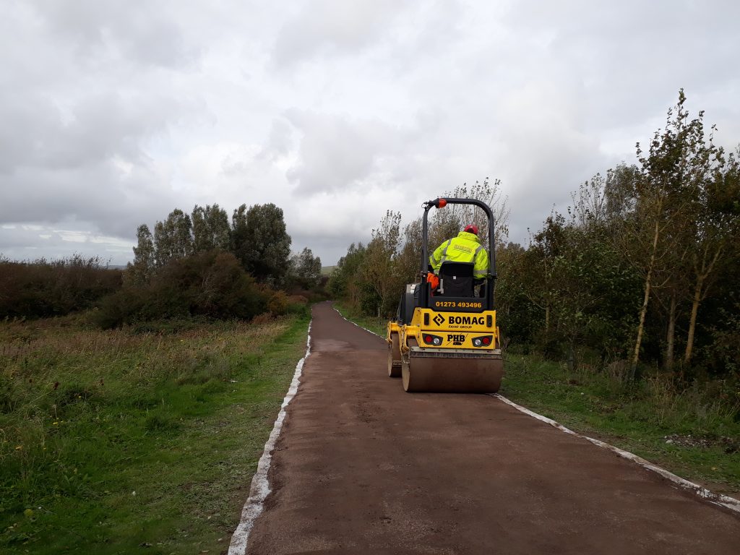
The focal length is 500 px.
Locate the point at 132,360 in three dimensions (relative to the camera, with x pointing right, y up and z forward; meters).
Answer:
(-6.19, -2.17, 13.16)

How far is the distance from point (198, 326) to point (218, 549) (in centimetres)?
2563

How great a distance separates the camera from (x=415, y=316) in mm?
9758

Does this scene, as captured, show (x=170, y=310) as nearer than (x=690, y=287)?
No

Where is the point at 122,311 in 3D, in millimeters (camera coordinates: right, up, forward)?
(-12884, -1787, 26281)

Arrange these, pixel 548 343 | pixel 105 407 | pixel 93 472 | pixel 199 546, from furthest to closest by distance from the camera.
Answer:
pixel 548 343, pixel 105 407, pixel 93 472, pixel 199 546

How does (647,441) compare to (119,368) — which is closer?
(647,441)

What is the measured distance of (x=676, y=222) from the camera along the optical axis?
10555 millimetres

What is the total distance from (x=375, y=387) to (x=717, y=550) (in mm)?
7059

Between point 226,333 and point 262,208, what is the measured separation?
103 ft

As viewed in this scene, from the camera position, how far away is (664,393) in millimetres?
8875

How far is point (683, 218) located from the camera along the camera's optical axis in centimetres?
1048

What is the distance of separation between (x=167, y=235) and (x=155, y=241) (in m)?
1.15

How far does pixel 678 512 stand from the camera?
4.30 metres

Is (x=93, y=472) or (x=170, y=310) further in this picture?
(x=170, y=310)

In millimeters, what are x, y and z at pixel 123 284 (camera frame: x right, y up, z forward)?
(-16833, -468, 34438)

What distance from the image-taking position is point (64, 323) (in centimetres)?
2791

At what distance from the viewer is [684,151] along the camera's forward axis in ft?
34.8

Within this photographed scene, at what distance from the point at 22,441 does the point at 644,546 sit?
675 centimetres

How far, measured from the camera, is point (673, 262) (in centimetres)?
1084

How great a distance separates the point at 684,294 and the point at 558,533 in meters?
9.65

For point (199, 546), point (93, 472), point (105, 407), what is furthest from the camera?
point (105, 407)

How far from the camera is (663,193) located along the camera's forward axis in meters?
10.6
